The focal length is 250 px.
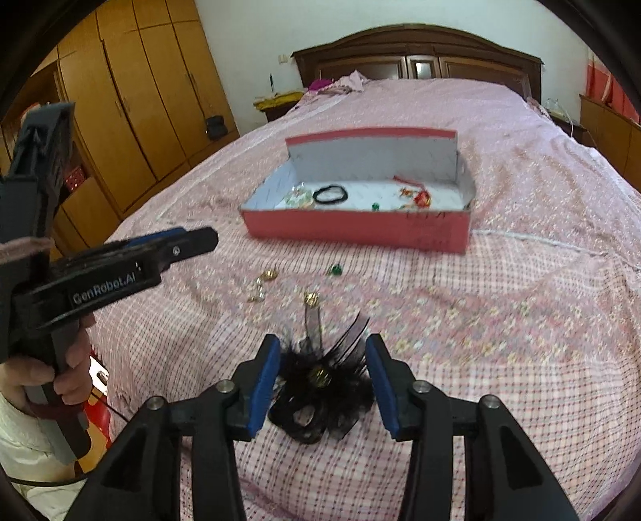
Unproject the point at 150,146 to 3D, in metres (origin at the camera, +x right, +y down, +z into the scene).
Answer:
(-1.348, -1.040, 1.386)

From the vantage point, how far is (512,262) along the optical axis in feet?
0.625

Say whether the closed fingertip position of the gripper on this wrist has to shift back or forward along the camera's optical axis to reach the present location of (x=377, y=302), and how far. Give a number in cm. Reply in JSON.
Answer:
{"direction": "forward", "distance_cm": 8.0}

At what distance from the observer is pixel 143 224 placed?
0.493 meters

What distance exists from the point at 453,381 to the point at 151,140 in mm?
2221

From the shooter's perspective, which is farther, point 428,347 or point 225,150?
point 225,150

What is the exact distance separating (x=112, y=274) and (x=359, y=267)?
0.209 meters

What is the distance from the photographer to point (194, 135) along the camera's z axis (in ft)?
5.735

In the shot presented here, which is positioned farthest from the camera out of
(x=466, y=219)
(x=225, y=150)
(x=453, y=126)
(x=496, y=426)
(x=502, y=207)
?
(x=225, y=150)

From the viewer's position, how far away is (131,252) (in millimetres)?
86

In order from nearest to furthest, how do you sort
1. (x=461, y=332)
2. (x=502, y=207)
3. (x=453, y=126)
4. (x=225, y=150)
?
1. (x=461, y=332)
2. (x=502, y=207)
3. (x=453, y=126)
4. (x=225, y=150)

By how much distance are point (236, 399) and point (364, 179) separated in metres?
0.376

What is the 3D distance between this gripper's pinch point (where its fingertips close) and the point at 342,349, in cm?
2.7

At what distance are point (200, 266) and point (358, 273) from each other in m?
0.211

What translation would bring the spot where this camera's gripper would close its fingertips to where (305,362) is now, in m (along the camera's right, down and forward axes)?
(-0.011, 0.017, 0.020)

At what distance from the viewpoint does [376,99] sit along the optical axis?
0.999 meters

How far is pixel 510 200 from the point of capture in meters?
0.251

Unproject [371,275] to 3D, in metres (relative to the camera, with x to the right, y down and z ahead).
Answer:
(0.048, -0.002, 0.232)

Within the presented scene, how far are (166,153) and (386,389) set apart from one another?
224.3cm

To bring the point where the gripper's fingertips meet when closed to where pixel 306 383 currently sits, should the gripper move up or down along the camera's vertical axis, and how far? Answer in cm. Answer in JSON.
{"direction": "down", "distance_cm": 2.8}

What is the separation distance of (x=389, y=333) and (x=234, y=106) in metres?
2.774

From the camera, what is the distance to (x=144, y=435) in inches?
1.93

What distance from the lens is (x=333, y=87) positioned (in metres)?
1.229

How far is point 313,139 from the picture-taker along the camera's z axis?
13.66 inches

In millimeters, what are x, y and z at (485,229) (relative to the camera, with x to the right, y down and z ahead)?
(188, -55, 232)

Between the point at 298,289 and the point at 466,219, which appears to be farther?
the point at 298,289

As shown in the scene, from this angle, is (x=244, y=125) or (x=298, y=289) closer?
(x=298, y=289)
